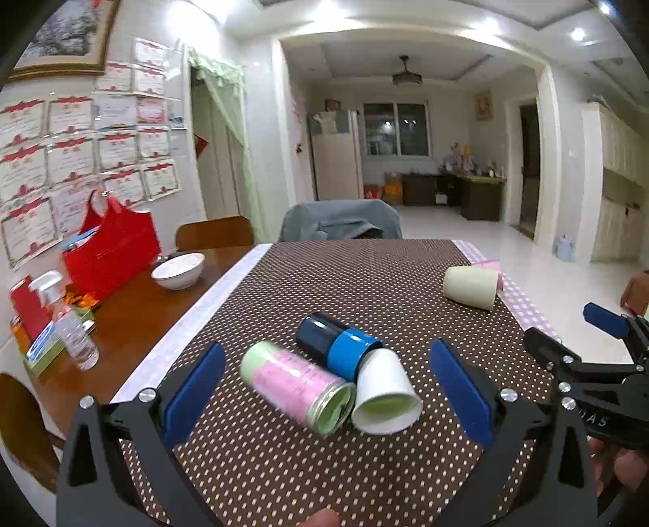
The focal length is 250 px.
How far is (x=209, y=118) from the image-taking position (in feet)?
6.164

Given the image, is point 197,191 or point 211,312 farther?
point 197,191

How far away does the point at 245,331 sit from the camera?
42.2 cm

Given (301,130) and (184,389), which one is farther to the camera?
(301,130)

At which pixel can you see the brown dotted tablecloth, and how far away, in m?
(365, 276), 0.574 m

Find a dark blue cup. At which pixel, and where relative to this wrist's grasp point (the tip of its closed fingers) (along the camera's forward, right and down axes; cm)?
[337,345], offset (16.2, 1.3, 5.3)

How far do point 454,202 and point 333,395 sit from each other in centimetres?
497.8

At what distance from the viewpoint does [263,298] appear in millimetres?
521

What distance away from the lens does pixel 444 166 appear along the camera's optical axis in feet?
14.052

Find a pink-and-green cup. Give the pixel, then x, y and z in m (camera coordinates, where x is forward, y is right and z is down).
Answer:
[296, 385], at (0.234, -0.031, 0.116)

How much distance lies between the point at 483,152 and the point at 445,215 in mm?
1511

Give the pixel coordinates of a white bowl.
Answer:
(177,270)

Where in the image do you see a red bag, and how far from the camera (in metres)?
[112,251], 0.625 metres

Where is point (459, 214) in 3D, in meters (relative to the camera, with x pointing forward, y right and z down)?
(3.761, 2.277, -0.991)

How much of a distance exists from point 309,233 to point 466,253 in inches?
24.42

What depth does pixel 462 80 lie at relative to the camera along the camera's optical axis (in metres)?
3.027

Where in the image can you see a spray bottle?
[69,324]

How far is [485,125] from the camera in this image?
316.6cm

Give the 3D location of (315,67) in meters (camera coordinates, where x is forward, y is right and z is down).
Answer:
(2.825, -0.172, -3.100)

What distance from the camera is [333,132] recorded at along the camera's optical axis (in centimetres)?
337.4

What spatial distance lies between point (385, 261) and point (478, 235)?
9.374 ft

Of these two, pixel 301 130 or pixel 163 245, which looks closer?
pixel 163 245

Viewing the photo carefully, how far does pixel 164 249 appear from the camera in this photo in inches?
45.42
